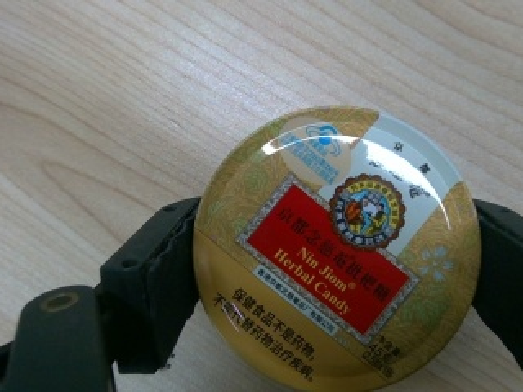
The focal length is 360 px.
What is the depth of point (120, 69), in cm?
11.3
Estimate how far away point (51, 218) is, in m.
0.112
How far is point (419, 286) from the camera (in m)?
0.075
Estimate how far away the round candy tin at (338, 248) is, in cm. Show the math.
True span ≈ 6.2 cm
Edge pixels: (195, 248), (479, 248)
Apparent span = 479 - 195 = 284 px
Distance from the camera = focal length × true span / apparent span = 360 × 6.2 / 284 = 7.9 cm
